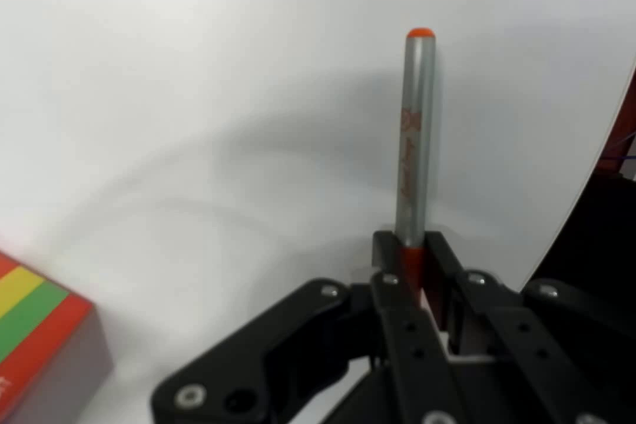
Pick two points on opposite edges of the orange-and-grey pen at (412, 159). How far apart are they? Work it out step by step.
True size ≈ 1.1 cm
Edge pixels: (399, 159), (428, 161)
Apparent size = √((428 - 399)² + (161 - 159)²) = 29 px
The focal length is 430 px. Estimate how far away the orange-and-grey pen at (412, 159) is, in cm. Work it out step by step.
Distance from the camera = focal length · true size / apparent size = 430 · 1.1 / 29 = 16.3 cm
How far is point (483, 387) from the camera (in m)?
0.089
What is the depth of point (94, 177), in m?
0.163
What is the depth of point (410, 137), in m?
0.158
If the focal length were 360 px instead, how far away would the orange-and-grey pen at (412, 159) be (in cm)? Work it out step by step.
Distance from the camera = focal length · true size / apparent size = 360 · 1.1 / 29 = 13.7 cm
